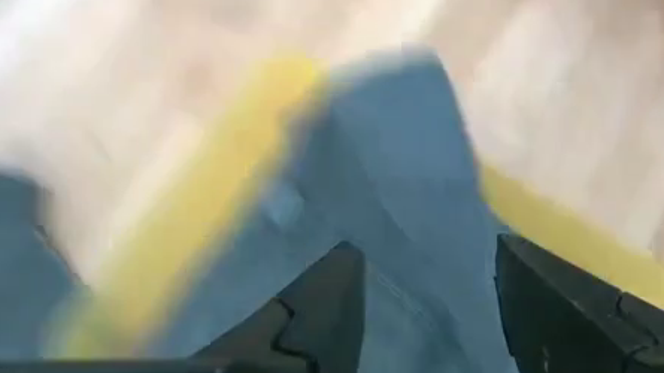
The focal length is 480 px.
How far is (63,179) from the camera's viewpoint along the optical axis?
0.33m

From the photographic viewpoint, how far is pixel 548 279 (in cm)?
7.7

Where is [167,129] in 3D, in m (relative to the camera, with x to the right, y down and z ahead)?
(-0.108, -0.039, 0.333)

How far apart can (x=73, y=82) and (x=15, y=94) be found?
0.04m

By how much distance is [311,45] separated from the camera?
336 mm

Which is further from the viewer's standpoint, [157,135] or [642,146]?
[157,135]

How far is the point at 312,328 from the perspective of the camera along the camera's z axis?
0.07 m

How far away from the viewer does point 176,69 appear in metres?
0.34

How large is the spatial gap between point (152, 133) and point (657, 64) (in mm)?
340

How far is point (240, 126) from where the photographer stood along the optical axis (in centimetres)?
32.6

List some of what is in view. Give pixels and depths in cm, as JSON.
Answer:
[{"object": "hat", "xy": [393, 190], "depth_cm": 26.6}]

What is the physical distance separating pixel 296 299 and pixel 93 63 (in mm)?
339

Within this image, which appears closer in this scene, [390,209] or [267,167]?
[390,209]

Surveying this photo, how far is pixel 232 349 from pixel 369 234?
21.5 cm

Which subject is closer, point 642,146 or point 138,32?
point 642,146

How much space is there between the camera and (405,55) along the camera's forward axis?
32.4cm

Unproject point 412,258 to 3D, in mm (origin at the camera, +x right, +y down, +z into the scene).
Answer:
(45, 40, 265)

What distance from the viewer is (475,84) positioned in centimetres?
31.2
